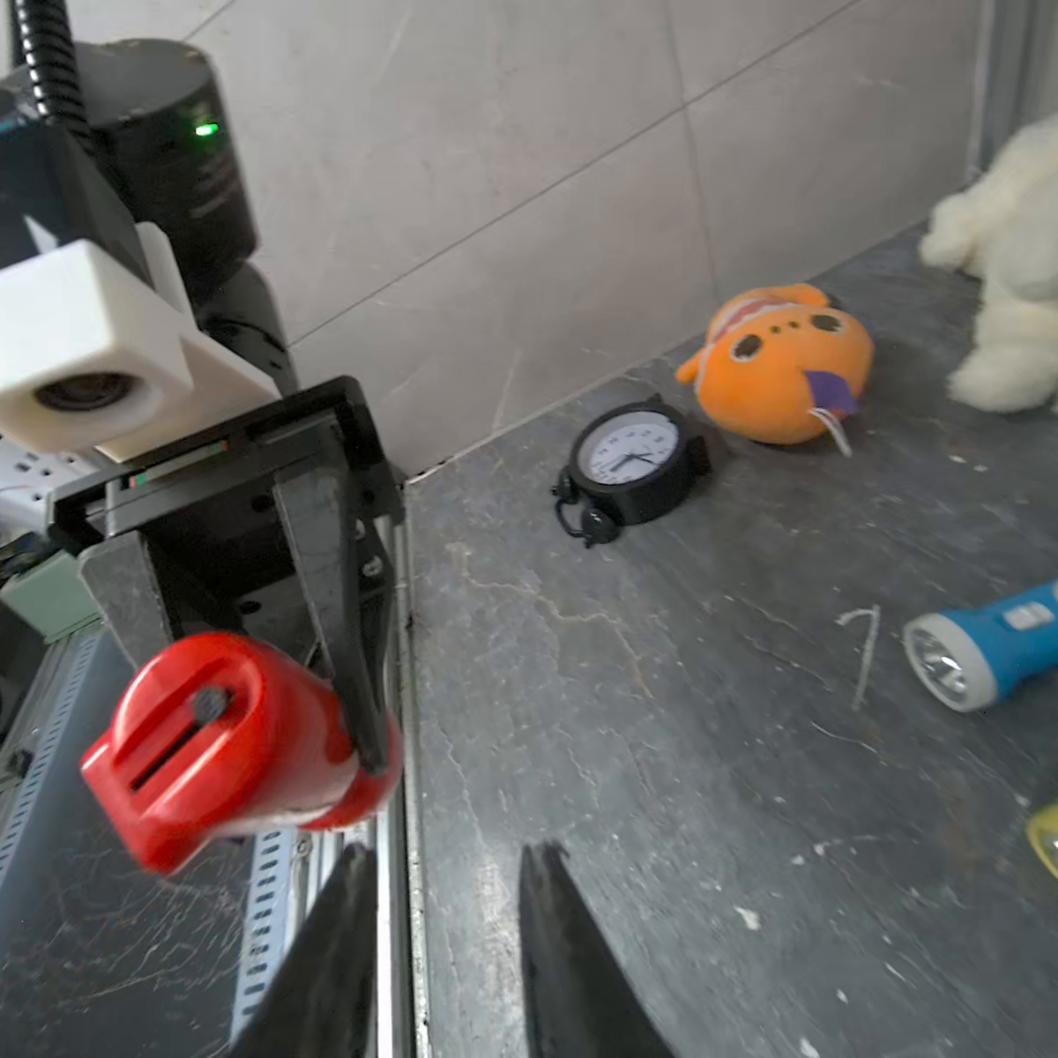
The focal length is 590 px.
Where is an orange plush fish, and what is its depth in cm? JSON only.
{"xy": [781, 365], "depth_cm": 42.4}
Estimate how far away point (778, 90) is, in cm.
56.5
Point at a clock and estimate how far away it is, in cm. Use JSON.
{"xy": [640, 457], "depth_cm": 50.8}
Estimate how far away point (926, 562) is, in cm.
37.6
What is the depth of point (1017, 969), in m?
0.258
